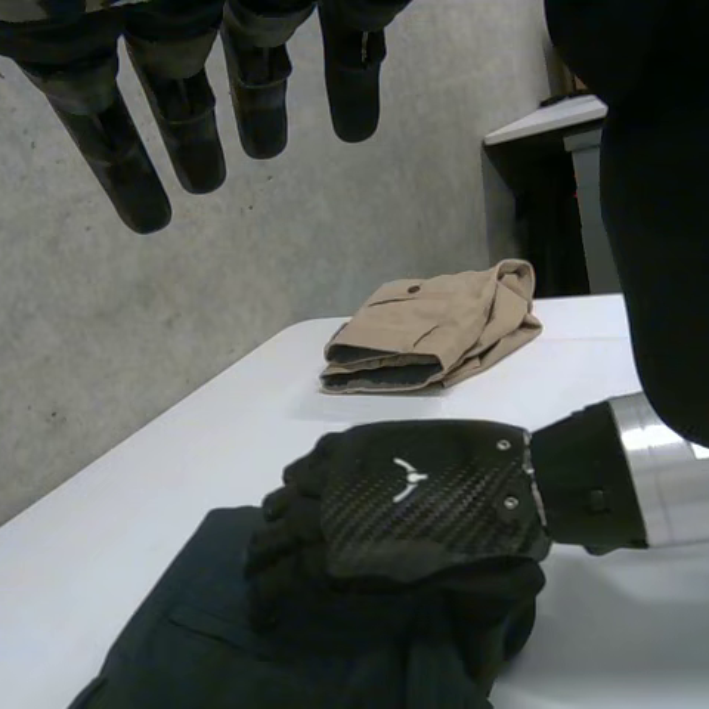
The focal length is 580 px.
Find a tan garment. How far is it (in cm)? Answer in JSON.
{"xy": [437, 333], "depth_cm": 61.2}
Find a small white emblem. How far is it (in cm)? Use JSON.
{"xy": [411, 474], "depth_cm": 25.3}
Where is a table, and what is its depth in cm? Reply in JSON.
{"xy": [77, 562], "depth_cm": 52.0}
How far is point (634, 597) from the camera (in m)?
0.32
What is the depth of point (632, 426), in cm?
23.0
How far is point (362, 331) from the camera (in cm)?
66.3
